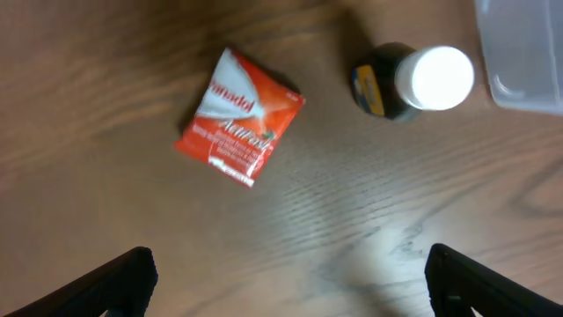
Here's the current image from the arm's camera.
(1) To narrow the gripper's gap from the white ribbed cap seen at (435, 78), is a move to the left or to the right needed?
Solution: right
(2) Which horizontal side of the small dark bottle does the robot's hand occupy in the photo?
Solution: left
